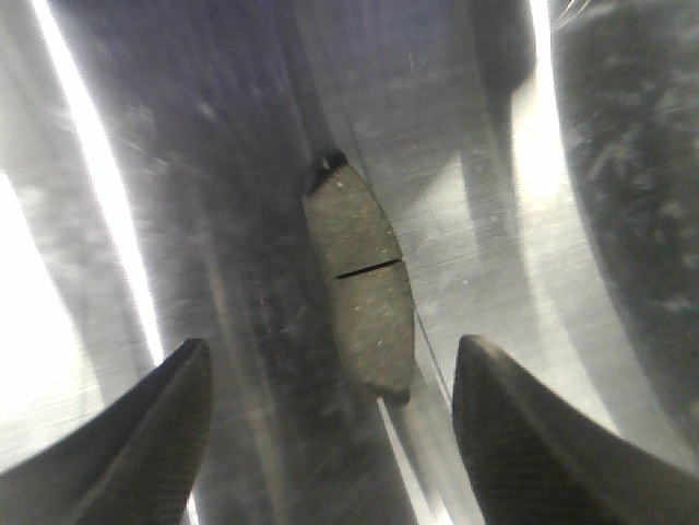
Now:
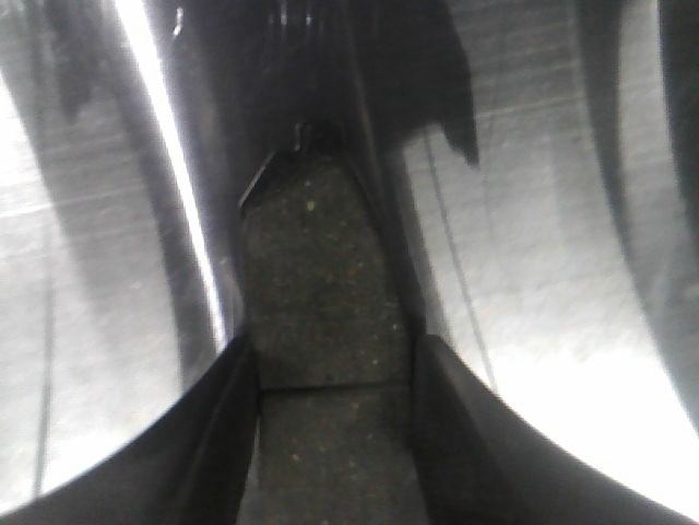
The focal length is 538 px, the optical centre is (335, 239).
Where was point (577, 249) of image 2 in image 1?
[485, 206]
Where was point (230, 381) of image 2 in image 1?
on the gripper
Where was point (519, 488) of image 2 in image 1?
on the gripper
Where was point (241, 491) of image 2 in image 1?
on the gripper
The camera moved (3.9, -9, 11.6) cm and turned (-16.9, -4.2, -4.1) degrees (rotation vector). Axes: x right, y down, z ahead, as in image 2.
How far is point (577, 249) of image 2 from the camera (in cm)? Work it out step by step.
Same point in image 1: (485, 206)
Lens distortion: small
With the camera's turn undone = (485, 206) rotated by (16.9, 4.2, 4.1) degrees = (548, 50)
Disparity in y = 50 − 249 = -199 px
Pixels from centre = 50 − 239 = -189 px
Depth = (focal length × move down − pixels from centre × move ahead) ÷ disparity = (538 × (-9) − (-189) × 11.6) ÷ (-199) = (-4842 − (-2192.4)) ÷ (-199) = -2649.6 ÷ (-199) = 13.3 cm
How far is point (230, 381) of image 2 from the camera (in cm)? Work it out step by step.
Same point in image 1: it moves with the camera, so can't triangulate
Estimated depth ≈ 9.5 cm
